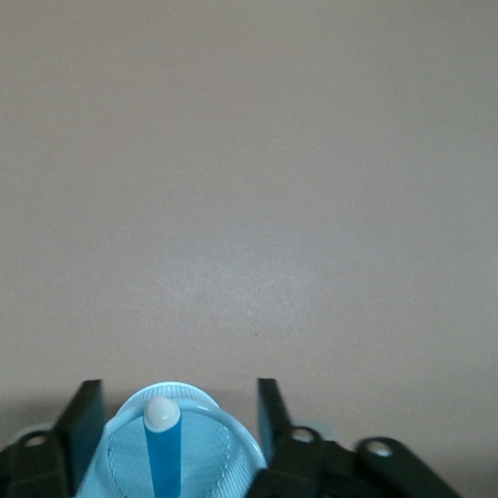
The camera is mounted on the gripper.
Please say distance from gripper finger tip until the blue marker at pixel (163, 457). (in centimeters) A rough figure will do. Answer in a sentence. Measured from the fingertips, the blue marker at pixel (163, 457) is 4 cm away.
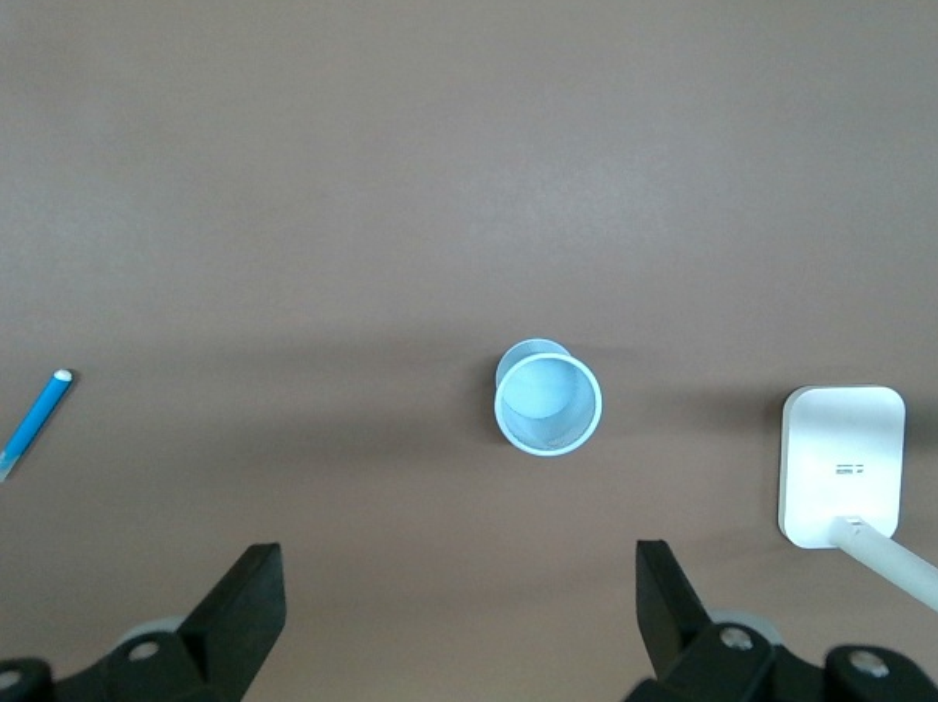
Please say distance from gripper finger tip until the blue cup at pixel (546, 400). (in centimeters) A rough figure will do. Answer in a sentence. Measured from the fingertips, the blue cup at pixel (546, 400) is 43 cm away.
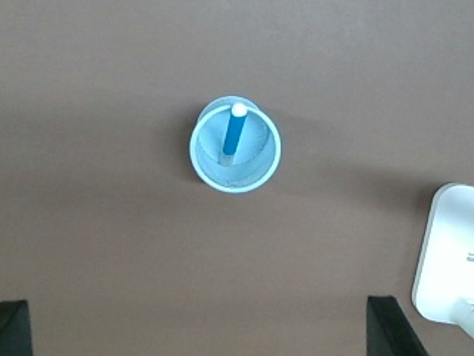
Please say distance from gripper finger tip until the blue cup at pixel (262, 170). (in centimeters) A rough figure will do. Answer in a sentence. Measured from the fingertips, the blue cup at pixel (262, 170) is 42 cm away.
